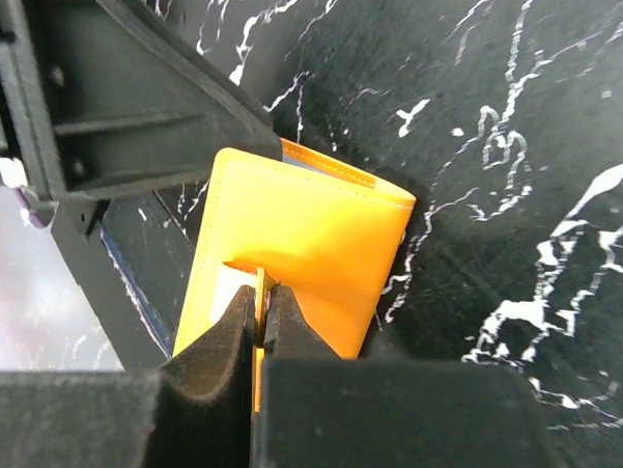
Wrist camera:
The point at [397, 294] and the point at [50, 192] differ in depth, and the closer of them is the point at [50, 192].
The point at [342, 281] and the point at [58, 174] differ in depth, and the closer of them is the point at [58, 174].
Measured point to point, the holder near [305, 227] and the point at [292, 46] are 96 mm apart.
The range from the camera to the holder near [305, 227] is 160 mm.
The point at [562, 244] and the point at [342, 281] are 74 mm apart.
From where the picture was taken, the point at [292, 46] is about 207 mm away.
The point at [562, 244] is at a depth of 147 mm.
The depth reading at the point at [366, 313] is 177 mm.
